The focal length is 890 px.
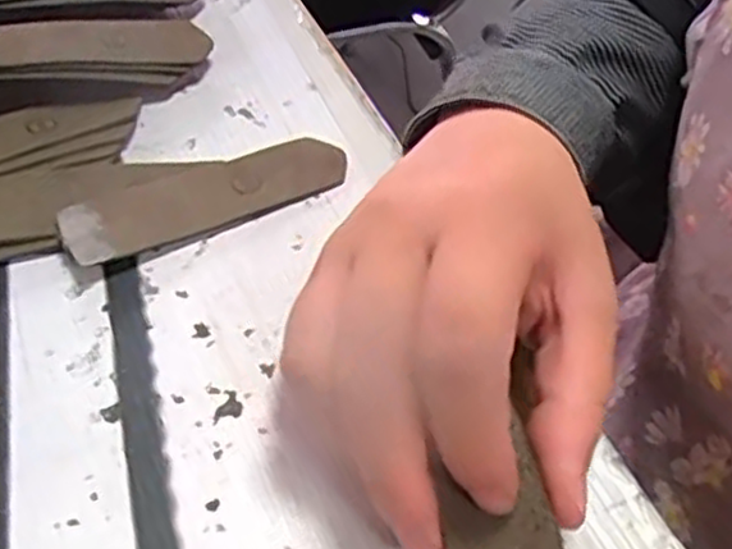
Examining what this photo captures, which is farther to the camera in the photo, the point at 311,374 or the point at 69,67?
the point at 69,67

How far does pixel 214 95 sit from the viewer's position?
36.3 cm

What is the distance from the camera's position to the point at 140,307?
29.1 cm

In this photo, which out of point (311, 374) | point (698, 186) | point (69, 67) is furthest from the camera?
point (69, 67)

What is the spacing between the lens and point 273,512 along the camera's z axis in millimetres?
245

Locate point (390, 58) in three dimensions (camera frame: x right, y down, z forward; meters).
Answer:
(0.034, -0.316, 1.285)

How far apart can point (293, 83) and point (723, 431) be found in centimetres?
20.8

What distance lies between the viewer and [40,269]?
298 mm

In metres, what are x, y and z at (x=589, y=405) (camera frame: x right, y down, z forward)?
(0.057, 0.033, 0.239)

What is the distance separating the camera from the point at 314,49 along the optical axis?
38.4 cm

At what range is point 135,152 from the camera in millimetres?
334

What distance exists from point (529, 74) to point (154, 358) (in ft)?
0.498

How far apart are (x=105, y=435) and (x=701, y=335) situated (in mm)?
171

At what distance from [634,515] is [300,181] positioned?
0.158 m

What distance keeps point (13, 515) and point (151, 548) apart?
0.130 ft

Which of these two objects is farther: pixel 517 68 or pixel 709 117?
pixel 517 68

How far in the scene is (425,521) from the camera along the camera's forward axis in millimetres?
220

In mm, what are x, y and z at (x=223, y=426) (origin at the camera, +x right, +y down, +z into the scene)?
(-43, 45, 262)

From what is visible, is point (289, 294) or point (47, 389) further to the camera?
point (289, 294)

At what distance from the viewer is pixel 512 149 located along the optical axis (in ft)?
0.864

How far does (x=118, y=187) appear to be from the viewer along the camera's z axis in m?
0.315

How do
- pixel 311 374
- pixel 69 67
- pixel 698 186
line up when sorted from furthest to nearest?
pixel 69 67 > pixel 698 186 > pixel 311 374

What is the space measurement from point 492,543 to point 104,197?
177mm
